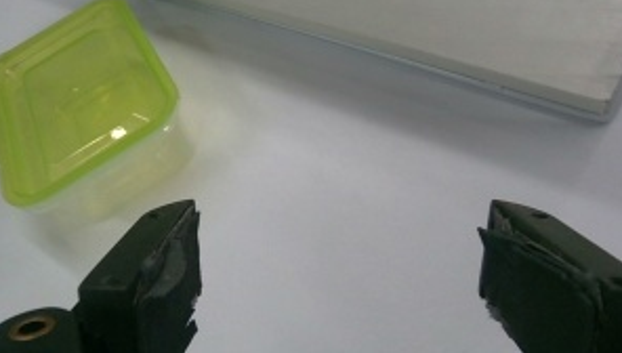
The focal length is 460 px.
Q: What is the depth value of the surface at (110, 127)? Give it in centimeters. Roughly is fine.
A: 26 centimeters from the camera.
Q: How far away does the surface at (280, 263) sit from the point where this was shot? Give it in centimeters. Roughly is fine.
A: Around 24 centimeters.
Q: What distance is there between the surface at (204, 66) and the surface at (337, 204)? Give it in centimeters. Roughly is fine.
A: I get 16 centimeters.
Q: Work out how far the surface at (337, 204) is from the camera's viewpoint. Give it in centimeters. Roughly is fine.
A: I'd estimate 25 centimeters.
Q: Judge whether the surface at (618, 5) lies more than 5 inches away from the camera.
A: Yes.
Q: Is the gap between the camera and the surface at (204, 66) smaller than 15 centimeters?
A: No.
